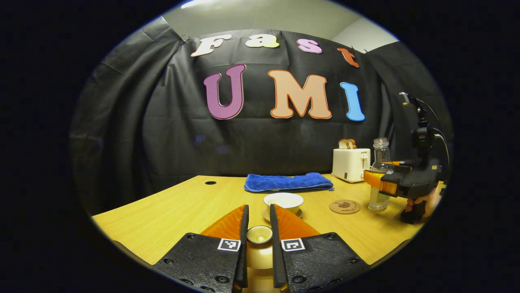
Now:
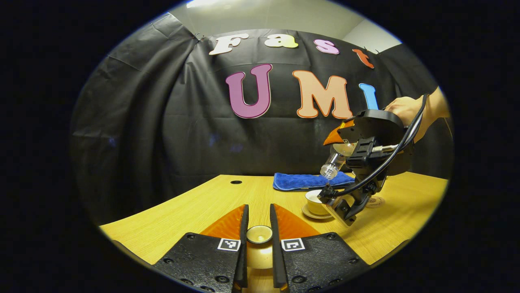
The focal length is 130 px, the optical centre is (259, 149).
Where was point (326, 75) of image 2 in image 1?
[305, 74]
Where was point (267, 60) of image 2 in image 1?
[245, 61]
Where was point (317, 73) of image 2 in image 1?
[295, 72]
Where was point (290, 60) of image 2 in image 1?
[269, 60]
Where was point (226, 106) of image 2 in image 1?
[203, 108]
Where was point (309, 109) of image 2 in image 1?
[283, 109]
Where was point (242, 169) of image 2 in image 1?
[217, 169]
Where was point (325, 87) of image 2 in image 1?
[302, 86]
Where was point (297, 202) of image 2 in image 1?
[264, 204]
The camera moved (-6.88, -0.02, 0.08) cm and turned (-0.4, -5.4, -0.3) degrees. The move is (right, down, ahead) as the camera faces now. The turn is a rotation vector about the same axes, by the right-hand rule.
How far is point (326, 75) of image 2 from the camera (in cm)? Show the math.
In image 1: (305, 74)
Lens distortion: too large to triangulate
Depth ≈ 55.6 cm
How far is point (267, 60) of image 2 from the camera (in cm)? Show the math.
In image 1: (245, 61)
Lens distortion: too large to triangulate
Depth ≈ 59.5 cm
